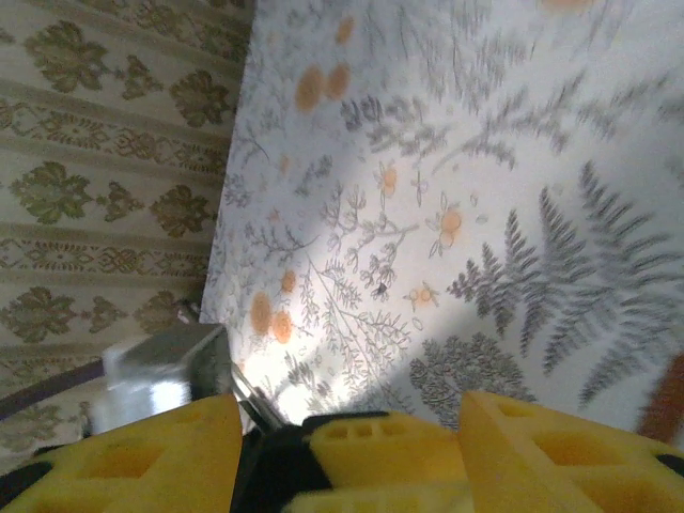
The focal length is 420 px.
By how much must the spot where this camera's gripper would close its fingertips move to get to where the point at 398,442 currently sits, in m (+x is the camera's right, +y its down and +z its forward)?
(0.019, 0.037, 0.067)

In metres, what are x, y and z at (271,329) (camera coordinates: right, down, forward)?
(-0.065, 0.065, 0.369)

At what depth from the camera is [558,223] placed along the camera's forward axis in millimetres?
183

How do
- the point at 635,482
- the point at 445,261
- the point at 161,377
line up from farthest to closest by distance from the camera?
1. the point at 445,261
2. the point at 161,377
3. the point at 635,482

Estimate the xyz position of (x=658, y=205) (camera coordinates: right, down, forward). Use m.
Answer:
(0.118, -0.019, 0.155)

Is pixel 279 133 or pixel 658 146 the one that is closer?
pixel 658 146

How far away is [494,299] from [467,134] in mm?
89

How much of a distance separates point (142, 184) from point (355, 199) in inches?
12.83

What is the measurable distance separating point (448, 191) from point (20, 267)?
0.465 metres

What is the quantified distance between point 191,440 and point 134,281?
0.511 metres

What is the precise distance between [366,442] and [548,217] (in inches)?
4.94

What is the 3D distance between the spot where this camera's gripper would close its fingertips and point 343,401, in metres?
0.205

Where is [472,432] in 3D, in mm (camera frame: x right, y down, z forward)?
(26, 36, 84)

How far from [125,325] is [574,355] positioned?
0.521 metres

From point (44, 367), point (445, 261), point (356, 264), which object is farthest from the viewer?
point (44, 367)

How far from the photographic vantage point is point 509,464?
2.64 inches

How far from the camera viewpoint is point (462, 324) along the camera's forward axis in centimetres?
21.8

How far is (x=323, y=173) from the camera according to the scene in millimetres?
325

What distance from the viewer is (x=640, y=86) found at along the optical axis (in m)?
0.162

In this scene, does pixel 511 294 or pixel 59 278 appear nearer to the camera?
pixel 511 294

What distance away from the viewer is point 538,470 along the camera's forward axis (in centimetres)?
6.0

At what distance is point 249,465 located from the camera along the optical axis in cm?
16.5

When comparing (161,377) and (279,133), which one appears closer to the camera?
(161,377)

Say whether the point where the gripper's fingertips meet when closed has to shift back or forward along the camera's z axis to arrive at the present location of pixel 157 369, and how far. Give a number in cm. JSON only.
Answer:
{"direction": "forward", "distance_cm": 3.3}

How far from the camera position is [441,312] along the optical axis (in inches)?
9.00

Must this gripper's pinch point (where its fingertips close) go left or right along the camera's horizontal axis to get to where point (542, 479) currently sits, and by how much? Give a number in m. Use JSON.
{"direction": "right", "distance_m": 0.027}

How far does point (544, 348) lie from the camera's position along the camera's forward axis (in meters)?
0.184
